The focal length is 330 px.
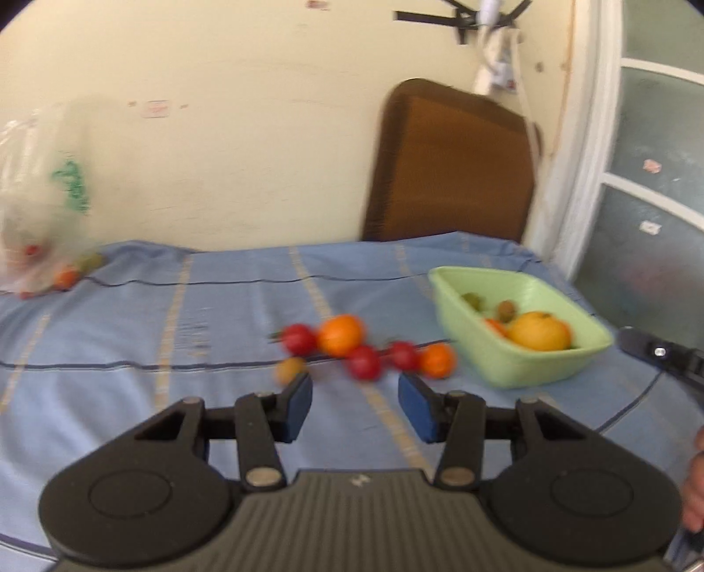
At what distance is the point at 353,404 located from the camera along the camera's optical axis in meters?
0.231

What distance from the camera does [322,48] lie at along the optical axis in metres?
0.353

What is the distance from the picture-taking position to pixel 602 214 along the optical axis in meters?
0.520

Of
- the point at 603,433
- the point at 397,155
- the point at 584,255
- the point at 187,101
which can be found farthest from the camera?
the point at 584,255

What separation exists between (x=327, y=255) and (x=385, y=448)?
0.331m

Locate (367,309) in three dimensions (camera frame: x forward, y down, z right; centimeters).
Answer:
(36.2, 0.7, 0.8)

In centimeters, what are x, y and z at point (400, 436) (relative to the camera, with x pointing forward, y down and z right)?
(21.0, 9.1, 2.8)

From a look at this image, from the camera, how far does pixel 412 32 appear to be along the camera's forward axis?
1.225 ft

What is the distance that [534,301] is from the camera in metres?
0.386

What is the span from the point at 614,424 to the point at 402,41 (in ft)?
1.867

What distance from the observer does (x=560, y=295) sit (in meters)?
0.355

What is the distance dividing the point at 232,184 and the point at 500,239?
518mm

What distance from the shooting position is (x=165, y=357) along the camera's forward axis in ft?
0.765

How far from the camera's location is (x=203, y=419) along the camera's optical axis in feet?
0.270

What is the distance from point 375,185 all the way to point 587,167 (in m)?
0.476

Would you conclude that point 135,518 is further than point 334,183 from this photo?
No

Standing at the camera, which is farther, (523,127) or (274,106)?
(523,127)

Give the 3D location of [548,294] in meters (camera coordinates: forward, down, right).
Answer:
(0.370, -0.011, 0.240)

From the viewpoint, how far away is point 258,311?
32.3 cm

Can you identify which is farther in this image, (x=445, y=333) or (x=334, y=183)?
(x=334, y=183)

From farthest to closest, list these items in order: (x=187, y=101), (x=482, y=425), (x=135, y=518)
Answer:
(x=187, y=101)
(x=482, y=425)
(x=135, y=518)

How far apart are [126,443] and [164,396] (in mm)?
163

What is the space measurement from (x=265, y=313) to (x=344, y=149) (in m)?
0.275
